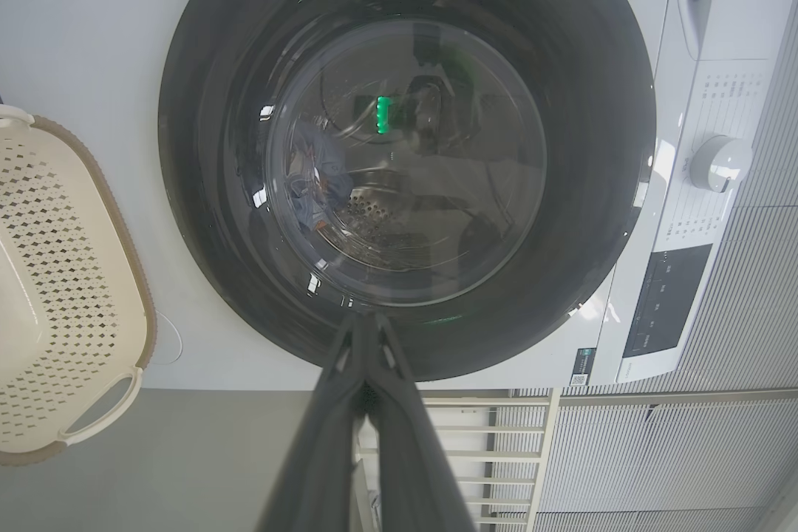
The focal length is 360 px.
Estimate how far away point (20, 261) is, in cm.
40.0
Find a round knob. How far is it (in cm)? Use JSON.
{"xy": [721, 161], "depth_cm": 35.0}
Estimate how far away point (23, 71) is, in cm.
35.0
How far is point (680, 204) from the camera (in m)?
0.376
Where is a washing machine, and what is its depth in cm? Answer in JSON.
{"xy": [442, 165], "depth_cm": 37.5}
